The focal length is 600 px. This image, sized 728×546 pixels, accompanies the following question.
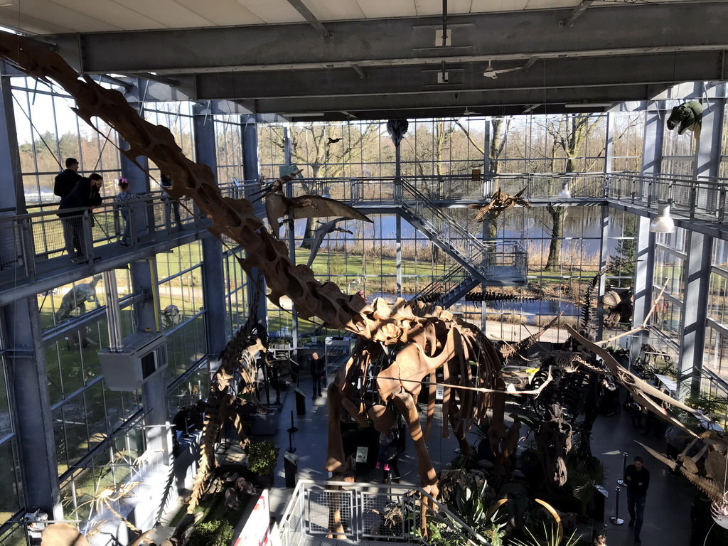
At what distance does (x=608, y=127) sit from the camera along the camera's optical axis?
67.5 ft

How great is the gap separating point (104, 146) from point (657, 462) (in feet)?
44.4

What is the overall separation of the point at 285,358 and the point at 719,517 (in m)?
14.9

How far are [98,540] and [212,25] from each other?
8.25 meters

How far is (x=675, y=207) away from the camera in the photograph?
1507 centimetres

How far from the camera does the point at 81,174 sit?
436 inches

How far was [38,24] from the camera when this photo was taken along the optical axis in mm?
7867

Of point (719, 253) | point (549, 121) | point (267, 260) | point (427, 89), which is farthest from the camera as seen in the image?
point (549, 121)

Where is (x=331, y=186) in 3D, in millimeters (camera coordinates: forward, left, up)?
(23812, 1289, 3442)

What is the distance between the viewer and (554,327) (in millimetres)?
23250

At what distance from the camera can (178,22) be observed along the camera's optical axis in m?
8.05

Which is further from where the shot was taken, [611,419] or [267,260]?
[611,419]

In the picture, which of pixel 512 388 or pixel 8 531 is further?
pixel 8 531

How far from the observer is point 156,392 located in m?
12.7

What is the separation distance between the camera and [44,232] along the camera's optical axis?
905 cm

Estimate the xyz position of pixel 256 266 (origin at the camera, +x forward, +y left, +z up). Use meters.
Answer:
(6.71, 1.21, 0.08)

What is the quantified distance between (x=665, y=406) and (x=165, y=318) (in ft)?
38.2

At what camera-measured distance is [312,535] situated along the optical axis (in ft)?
27.9

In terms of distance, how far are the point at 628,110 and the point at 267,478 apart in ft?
46.7

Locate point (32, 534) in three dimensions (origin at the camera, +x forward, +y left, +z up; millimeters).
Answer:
(8789, 4877, -3842)

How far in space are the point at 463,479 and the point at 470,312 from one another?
13.0m

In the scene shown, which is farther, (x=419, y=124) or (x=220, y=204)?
(x=419, y=124)

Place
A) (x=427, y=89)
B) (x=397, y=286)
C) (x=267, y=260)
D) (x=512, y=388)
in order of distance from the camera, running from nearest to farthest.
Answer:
(x=512, y=388), (x=267, y=260), (x=427, y=89), (x=397, y=286)
